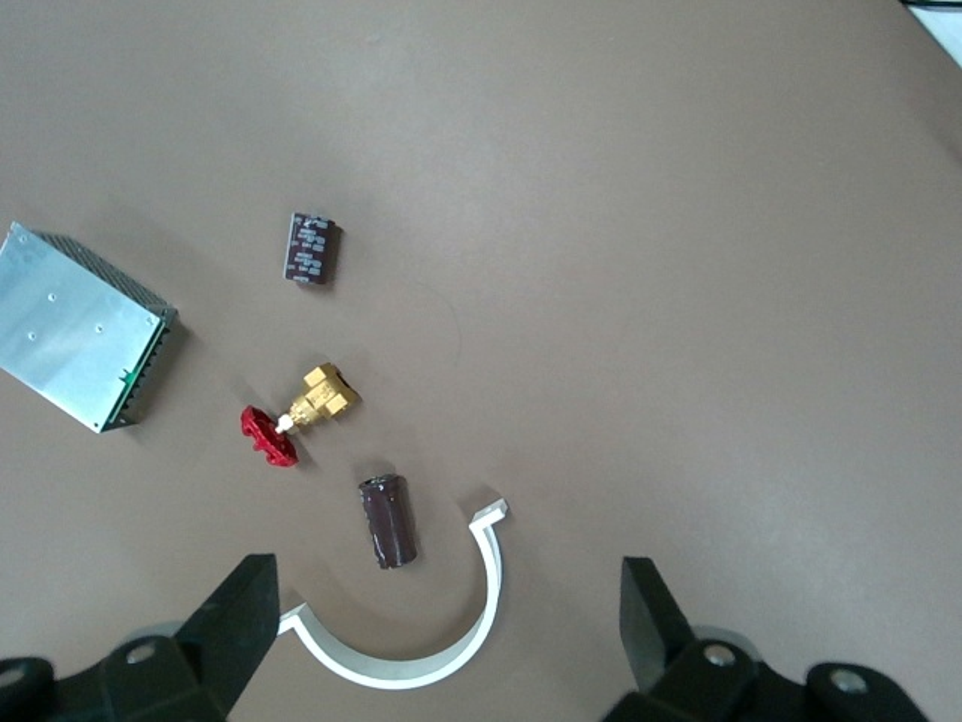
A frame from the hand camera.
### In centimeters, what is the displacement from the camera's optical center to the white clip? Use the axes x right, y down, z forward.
(-1.8, 20.4, 41.6)

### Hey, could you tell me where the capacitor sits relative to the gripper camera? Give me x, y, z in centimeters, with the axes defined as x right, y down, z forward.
(-6.8, 10.8, 41.0)

